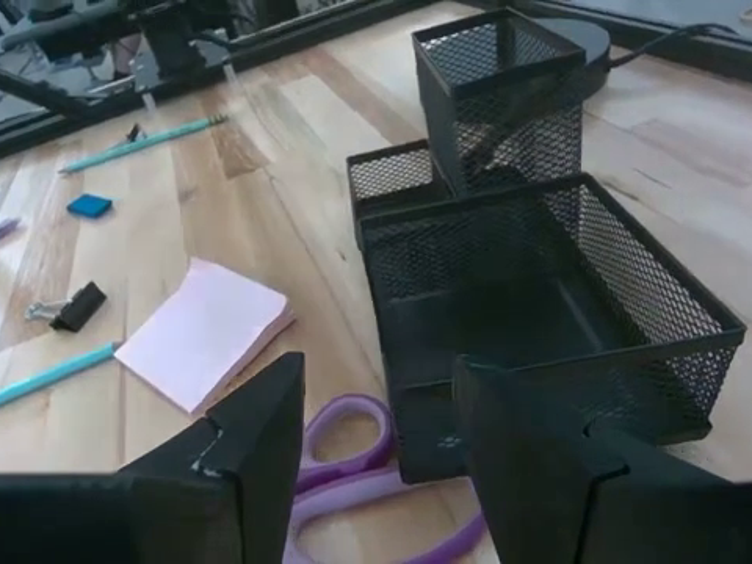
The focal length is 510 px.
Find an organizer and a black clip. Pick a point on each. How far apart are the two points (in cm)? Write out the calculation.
Organizer: at (527, 281), depth ≈ 24.8 cm
Black clip: at (68, 314), depth ≈ 31.8 cm
Gap across the image ≈ 26.3 cm
Depth gap = 31.8 − 24.8 = 7.0 cm
Distance = √(gap across the image² + depth gap²) = √(26.3² + 7.0²) = 27.2 cm
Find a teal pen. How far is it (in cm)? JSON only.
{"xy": [99, 354], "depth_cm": 29.1}
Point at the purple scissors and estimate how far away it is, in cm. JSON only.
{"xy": [339, 484], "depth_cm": 19.2}
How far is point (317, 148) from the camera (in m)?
0.431
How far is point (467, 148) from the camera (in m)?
0.226
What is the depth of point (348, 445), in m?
0.212
